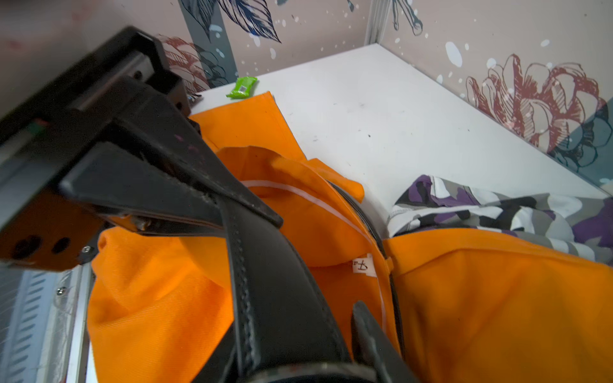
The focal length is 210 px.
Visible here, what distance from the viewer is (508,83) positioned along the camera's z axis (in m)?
0.451

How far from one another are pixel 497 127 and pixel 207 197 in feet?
1.888

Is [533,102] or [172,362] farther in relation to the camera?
[533,102]

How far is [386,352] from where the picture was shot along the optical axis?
0.066m

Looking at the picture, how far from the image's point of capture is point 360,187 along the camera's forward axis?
29.1 centimetres

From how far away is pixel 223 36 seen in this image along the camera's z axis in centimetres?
54.9

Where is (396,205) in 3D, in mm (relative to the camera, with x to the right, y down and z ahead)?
(137, 23, 321)

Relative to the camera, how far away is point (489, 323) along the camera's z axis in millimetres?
182

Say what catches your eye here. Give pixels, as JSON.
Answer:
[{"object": "black belt", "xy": [272, 291]}]

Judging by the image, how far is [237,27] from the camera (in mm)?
549

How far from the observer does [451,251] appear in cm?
21.5

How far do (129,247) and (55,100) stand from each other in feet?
0.685

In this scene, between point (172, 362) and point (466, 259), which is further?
point (466, 259)

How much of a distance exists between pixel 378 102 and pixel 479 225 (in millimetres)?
348

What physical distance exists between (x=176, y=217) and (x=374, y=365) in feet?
0.279

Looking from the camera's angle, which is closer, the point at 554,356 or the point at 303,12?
the point at 554,356

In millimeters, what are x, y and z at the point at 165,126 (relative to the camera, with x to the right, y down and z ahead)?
(-58, -24, 89)

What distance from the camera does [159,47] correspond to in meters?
0.105
